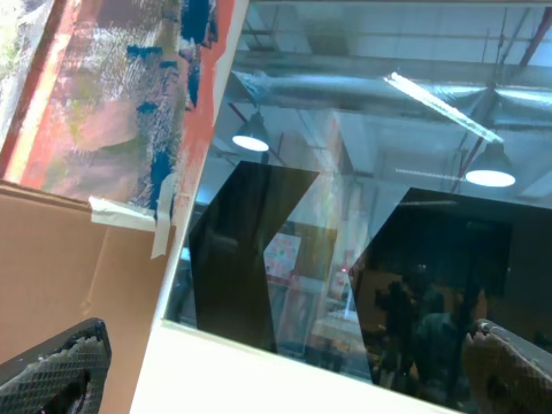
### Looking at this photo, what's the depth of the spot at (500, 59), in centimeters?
around 76 cm

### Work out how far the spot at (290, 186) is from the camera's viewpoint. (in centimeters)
around 86 cm

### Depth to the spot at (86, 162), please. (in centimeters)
around 63 cm

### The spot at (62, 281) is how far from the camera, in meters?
around 0.62 m

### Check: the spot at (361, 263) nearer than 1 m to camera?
yes

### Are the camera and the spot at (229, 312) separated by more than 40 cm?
yes

